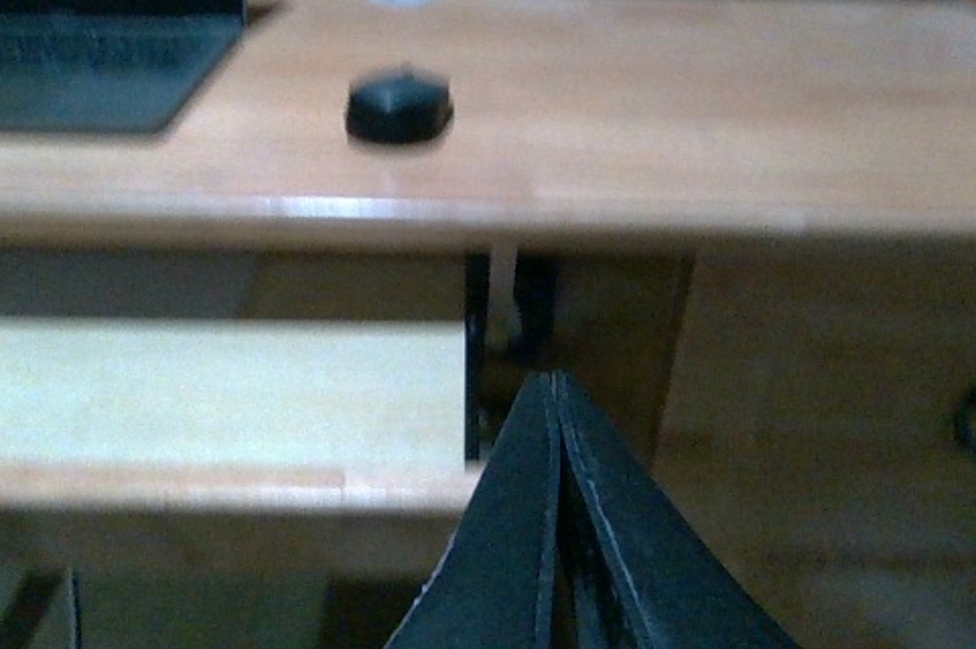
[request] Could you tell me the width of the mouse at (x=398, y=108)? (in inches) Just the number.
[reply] 2.6
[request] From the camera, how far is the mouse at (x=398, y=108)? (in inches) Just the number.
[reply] 18.4
